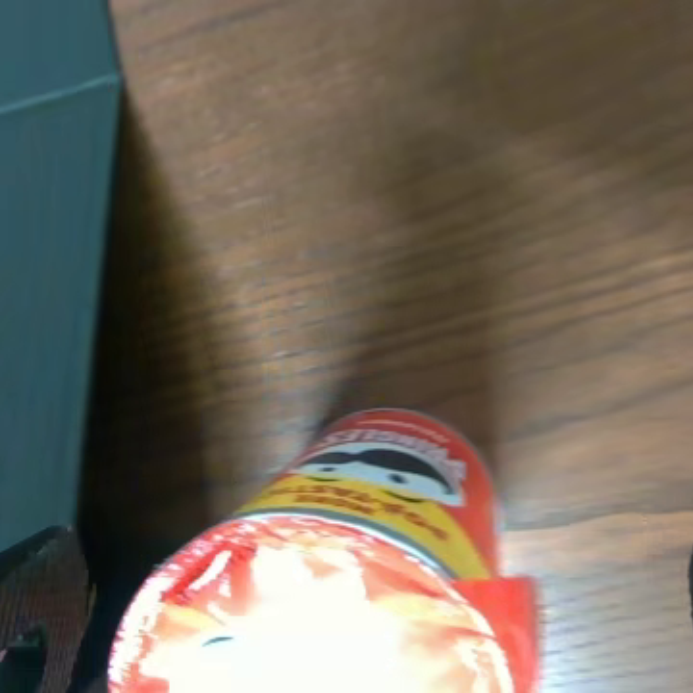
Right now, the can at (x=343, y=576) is 0.9 centimeters from the gripper tips.
